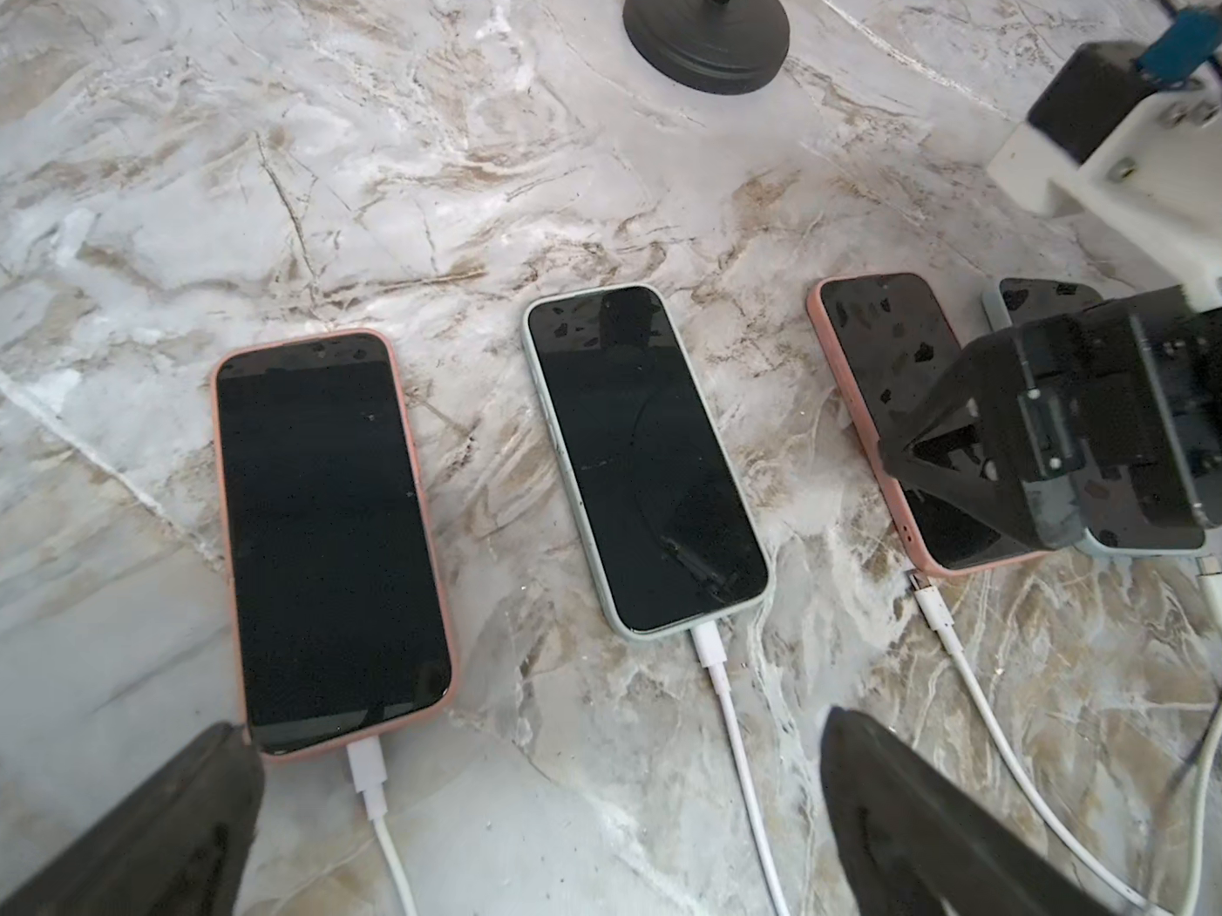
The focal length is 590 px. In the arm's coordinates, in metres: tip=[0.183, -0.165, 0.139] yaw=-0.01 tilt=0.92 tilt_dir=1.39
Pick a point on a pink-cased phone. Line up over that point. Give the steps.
Pink-cased phone: at (378, 729)
Going straight down, the gripper lands at: (467, 722)
Error right in the picture ≈ -0.030 m
Error up in the picture ≈ -0.001 m
Picture right, in the arm's axes = (cos(yaw), sin(yaw)) = (cos(-0.01), sin(-0.01)) = (1.000, -0.010)
Picture up, in the arm's axes = (-sin(yaw), cos(yaw)) = (0.010, 1.000)
Move = error right · picture right + error up · picture up = -0.030 · (1.000, -0.010) + (-0.001) · (0.010, 1.000) = (-0.030, -0.001) m
Goal = tip + move = (0.183, -0.165) + (-0.030, -0.001) = (0.153, -0.166) m
Distance to move = √((-0.030)² + (-0.001)²) = 0.030 m
Already lined up (within 0.02 m)? 0.030 ≥ 0.02, so no
